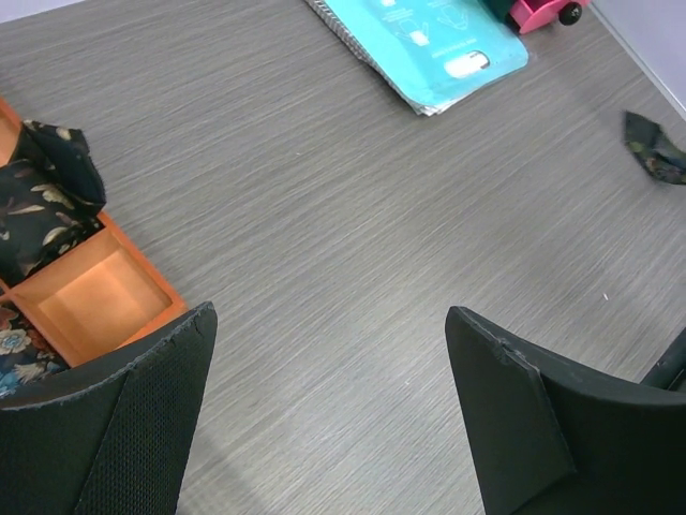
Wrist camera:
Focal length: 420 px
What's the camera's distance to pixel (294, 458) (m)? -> It's roughly 0.369 metres from the lens.
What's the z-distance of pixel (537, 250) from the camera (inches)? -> Depth: 19.9 inches.
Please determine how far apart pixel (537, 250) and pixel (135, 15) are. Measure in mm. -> approx 535 millimetres
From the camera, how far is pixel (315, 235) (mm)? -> Depth: 438 millimetres.
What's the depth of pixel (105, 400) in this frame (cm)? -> Depth: 7.7 centimetres.
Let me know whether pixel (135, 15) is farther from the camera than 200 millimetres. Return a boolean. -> true
